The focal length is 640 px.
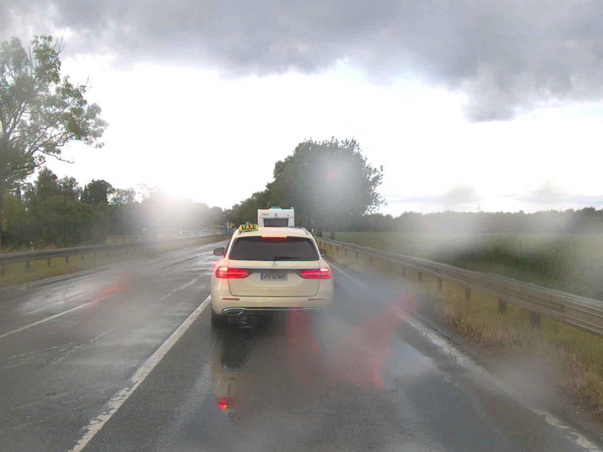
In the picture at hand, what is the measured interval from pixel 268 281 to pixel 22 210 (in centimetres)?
5306

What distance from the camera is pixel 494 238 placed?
111 ft

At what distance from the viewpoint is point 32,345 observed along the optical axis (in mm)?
8153

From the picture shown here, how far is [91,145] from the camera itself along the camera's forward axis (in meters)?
35.2

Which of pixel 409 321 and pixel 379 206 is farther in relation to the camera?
pixel 379 206

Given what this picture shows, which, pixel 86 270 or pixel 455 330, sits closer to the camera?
pixel 455 330

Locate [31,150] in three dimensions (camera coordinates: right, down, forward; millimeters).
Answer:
(-14011, -3737, 33069)

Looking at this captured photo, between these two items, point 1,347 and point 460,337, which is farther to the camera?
point 460,337

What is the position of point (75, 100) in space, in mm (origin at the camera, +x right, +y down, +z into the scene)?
(-12241, -6459, 34367)

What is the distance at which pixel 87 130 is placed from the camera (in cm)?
3493

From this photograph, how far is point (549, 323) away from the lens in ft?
29.4

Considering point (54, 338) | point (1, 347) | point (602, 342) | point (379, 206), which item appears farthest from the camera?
point (379, 206)

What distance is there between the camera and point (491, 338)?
808cm

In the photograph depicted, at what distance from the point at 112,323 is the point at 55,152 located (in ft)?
71.4

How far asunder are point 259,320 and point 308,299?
2.37ft

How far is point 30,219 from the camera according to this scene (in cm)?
6238

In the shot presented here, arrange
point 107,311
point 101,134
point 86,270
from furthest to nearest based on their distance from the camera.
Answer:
point 101,134
point 86,270
point 107,311

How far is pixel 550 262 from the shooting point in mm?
25527

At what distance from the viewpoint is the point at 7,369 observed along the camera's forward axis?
22.2 ft

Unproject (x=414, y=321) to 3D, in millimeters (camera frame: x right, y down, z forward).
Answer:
(1825, 1479, 10272)

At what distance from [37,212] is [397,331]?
56.8 m

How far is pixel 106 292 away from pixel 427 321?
8.39 metres

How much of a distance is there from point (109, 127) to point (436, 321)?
2916 cm
